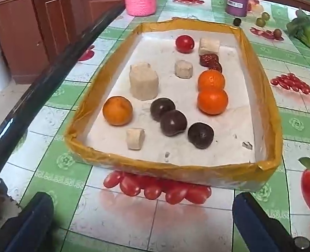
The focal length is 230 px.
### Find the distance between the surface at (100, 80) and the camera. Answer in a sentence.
Its depth is about 0.250 m.

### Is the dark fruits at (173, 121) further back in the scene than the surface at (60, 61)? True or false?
False.

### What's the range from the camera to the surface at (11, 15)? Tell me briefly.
Maybe 1.152 m.

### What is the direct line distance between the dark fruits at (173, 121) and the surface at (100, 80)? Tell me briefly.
Best guess: 0.098 m.

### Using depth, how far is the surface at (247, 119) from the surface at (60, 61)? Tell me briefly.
Best guess: 0.295 m.

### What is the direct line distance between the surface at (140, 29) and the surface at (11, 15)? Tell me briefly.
Close to 1.341 m.

